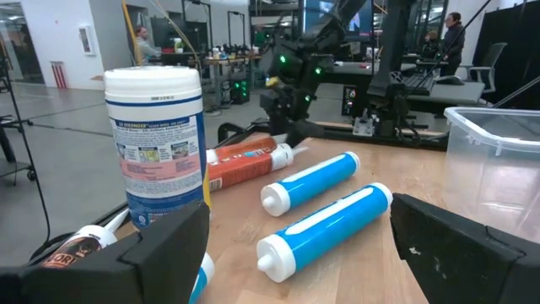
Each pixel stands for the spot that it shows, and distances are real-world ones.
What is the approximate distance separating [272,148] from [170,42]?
14.754ft

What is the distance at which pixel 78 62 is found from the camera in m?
5.54

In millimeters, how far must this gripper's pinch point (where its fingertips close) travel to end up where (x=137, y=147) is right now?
228

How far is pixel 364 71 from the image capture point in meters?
1.16

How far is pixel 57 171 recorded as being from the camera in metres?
2.44

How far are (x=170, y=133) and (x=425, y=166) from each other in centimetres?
53.0

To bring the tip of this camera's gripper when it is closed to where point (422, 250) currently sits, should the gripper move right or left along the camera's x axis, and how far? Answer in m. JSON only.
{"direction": "right", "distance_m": 0.037}

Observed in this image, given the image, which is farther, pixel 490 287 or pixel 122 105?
pixel 122 105

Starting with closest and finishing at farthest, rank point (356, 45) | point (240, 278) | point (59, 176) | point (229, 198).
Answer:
point (240, 278) → point (229, 198) → point (356, 45) → point (59, 176)

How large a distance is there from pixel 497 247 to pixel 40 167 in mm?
3328

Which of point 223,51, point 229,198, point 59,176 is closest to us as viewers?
point 229,198

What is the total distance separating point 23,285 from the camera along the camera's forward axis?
1.43 inches

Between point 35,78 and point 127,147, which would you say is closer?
point 127,147

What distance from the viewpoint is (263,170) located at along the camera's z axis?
1.708 feet

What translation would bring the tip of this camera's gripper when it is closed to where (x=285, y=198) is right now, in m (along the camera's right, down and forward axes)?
(0.008, 0.041, 0.275)

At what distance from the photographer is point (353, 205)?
35.2 cm

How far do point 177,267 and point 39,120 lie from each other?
517.4cm

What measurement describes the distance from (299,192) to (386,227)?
0.13 meters

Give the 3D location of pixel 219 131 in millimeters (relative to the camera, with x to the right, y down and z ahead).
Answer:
(-146, -66, 762)

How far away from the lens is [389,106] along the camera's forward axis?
0.69m

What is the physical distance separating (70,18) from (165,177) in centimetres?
676.0

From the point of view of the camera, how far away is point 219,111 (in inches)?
180.33

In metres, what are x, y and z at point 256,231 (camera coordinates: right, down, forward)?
(-0.022, 0.105, 0.374)

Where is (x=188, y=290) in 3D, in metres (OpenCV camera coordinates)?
(-0.026, 0.043, 0.085)

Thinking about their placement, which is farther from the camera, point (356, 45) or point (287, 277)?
point (356, 45)

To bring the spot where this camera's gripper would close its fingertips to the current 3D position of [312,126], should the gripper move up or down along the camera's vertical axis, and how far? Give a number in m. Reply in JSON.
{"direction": "up", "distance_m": 0.079}

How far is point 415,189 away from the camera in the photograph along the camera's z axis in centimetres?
48.6
